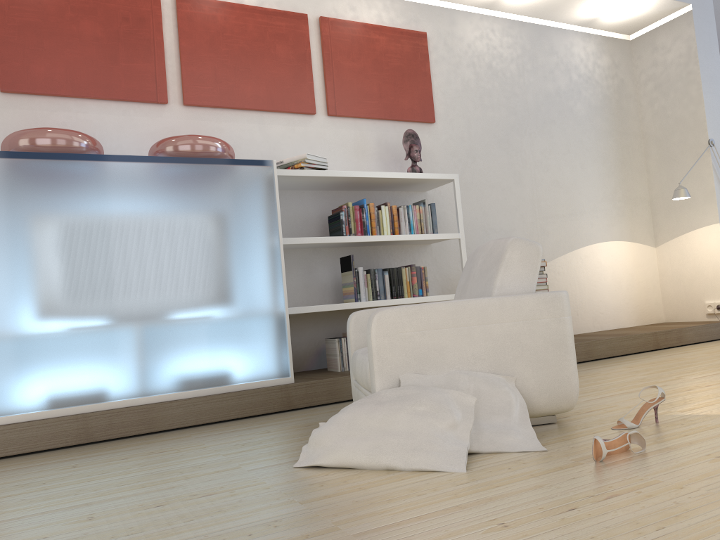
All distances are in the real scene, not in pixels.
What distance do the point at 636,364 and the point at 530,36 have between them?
3292 mm

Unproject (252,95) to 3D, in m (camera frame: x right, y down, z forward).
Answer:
(-0.79, -1.28, 4.58)

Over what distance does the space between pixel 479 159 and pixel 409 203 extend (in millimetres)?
880

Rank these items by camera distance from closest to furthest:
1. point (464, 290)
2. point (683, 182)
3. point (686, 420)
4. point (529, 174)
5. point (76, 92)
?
point (686, 420) → point (464, 290) → point (76, 92) → point (529, 174) → point (683, 182)

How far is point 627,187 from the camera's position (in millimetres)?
6418

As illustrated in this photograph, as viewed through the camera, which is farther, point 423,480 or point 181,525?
point 423,480

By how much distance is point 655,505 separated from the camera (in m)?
1.62

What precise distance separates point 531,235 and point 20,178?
4178mm

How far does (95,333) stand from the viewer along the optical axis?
334 cm

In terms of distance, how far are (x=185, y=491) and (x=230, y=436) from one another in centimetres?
98

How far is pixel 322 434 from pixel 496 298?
915mm

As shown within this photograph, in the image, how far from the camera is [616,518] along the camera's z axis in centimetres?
155

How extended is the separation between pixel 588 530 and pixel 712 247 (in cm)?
538

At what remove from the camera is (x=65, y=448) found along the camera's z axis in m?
3.22

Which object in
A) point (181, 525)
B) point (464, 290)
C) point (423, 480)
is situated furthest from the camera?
point (464, 290)

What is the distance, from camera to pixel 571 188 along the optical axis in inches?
238

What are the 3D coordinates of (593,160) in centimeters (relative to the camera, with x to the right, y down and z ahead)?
(233, -109, 623)

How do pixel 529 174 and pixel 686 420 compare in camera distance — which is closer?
pixel 686 420

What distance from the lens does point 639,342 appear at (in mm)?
5239

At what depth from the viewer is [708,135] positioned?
5965mm

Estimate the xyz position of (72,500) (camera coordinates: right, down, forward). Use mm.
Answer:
(-1004, 807, 2179)

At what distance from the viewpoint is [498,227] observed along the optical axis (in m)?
5.58

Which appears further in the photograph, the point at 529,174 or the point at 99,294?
the point at 529,174
